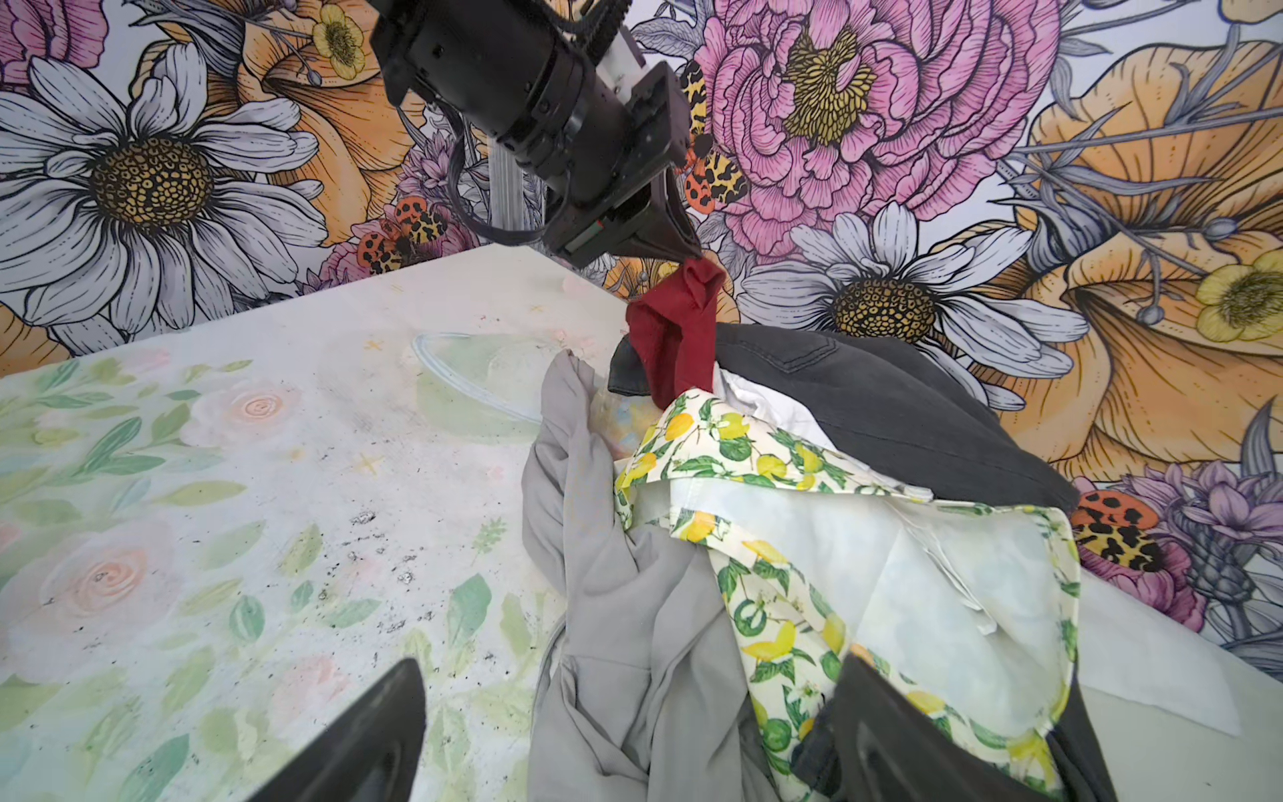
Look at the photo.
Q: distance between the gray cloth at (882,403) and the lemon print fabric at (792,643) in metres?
0.216
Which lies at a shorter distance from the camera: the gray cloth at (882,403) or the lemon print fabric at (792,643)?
lemon print fabric
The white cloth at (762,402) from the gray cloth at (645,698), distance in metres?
0.196
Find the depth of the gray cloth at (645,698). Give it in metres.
0.278
